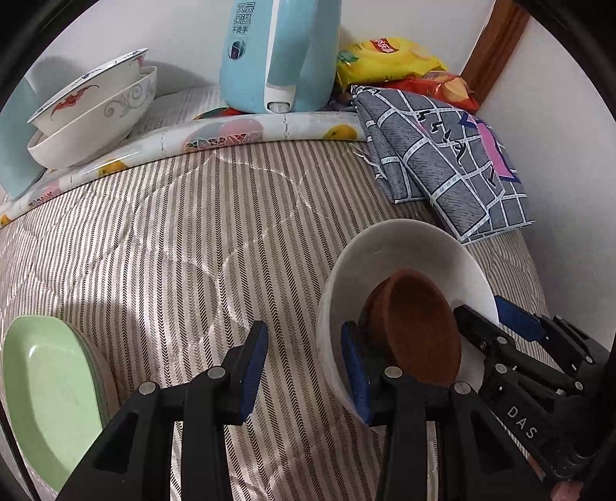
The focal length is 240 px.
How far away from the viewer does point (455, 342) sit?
0.114 meters

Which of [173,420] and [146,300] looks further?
[146,300]

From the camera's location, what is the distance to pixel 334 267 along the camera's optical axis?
10.4 cm

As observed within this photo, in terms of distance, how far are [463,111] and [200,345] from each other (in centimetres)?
38.1

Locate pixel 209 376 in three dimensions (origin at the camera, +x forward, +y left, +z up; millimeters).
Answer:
(73, 34, -39)

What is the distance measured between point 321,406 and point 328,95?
1.062ft

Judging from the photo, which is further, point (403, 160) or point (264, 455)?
point (403, 160)

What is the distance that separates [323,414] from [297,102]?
0.289 metres

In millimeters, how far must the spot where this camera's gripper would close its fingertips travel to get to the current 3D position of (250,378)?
53

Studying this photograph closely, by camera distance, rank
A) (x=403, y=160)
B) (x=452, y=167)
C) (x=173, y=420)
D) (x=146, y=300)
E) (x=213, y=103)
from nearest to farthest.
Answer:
1. (x=173, y=420)
2. (x=146, y=300)
3. (x=452, y=167)
4. (x=403, y=160)
5. (x=213, y=103)

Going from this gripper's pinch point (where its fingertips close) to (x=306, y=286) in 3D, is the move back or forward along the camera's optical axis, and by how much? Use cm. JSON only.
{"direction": "forward", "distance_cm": 3.5}

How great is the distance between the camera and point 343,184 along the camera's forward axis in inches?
8.32

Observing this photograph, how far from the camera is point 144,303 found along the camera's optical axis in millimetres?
140

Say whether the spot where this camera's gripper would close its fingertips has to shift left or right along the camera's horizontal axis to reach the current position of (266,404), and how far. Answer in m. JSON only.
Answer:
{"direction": "left", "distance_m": 0.024}

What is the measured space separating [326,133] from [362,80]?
12.8 cm

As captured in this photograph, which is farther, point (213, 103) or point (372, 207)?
point (213, 103)

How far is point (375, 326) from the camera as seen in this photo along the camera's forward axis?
0.350 feet

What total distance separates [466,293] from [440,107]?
8.68 inches

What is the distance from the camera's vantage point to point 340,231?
0.621 feet

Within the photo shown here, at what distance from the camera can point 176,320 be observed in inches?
5.50

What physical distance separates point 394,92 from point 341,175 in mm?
119

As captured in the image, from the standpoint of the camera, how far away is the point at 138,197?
172 mm

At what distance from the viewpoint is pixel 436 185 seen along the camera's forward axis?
6.61 inches

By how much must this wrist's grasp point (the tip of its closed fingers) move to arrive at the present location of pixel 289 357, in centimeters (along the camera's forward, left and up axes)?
(1.4, 0.9, -2.3)

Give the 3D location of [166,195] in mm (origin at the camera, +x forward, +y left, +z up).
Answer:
(177, 122, 64)

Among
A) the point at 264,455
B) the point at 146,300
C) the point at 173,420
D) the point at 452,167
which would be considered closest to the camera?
the point at 173,420

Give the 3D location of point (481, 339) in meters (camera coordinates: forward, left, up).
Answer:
(0.110, -0.108, -0.044)
